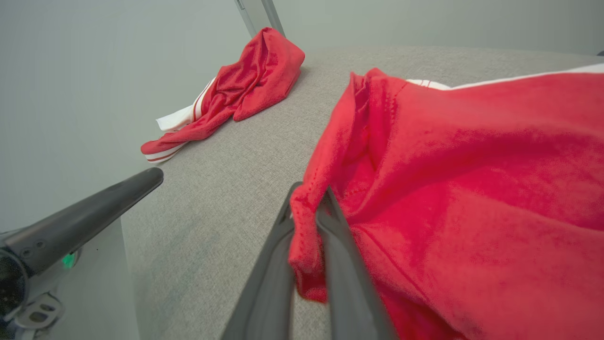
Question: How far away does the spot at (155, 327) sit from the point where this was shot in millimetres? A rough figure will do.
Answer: Approximately 189 mm

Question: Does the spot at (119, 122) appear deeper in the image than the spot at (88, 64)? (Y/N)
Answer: Y

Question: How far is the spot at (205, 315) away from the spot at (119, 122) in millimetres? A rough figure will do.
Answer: Approximately 889 mm

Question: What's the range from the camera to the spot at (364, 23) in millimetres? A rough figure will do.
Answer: Approximately 709 mm

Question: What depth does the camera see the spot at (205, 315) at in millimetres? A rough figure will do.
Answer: Approximately 170 mm

